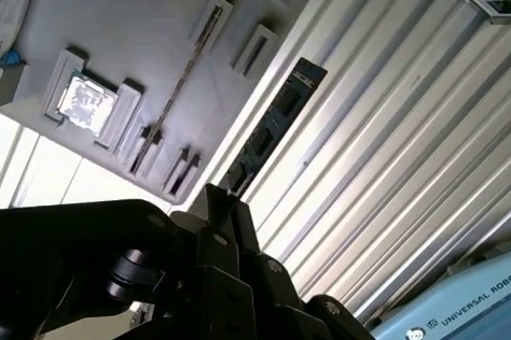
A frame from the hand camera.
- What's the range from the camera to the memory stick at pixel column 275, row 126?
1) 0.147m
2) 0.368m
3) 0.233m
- 1
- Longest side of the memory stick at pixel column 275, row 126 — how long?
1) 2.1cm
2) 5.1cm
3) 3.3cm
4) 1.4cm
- 2
